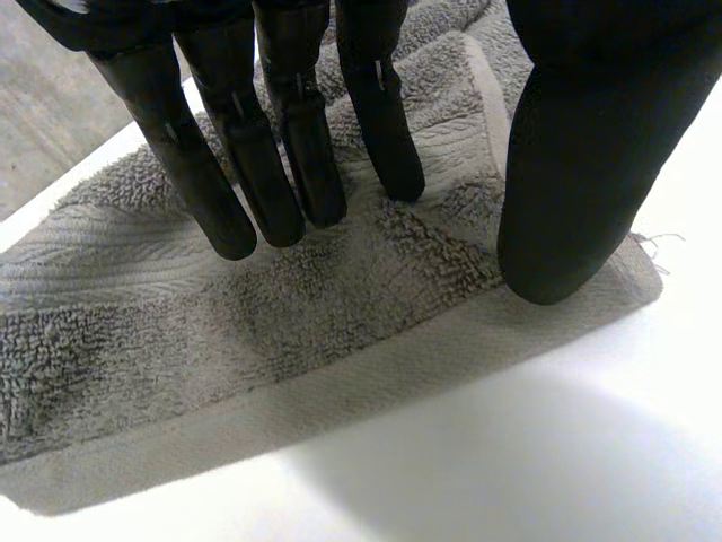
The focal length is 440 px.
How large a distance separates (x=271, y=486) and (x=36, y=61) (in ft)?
2.015

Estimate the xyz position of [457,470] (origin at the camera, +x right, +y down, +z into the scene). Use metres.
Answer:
(0.024, 0.050, 0.113)

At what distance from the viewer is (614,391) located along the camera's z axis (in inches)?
4.43

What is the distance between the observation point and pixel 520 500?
0.107m

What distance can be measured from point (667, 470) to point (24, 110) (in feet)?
2.193

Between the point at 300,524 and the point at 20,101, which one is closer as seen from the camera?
the point at 300,524

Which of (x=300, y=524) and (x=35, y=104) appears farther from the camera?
(x=35, y=104)

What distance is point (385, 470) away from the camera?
0.117m

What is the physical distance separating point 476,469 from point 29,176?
0.624 meters

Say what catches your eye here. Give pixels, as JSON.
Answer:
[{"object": "towel", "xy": [283, 306]}]

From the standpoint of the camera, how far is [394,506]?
0.369ft

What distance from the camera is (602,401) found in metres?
0.112

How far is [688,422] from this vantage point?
0.106 metres

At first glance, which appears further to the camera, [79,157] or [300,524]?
[79,157]

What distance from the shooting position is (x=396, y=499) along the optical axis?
0.113 metres

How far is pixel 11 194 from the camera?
522 millimetres

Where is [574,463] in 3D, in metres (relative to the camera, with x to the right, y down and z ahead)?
(0.052, 0.046, 0.108)

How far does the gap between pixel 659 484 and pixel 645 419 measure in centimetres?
1.5
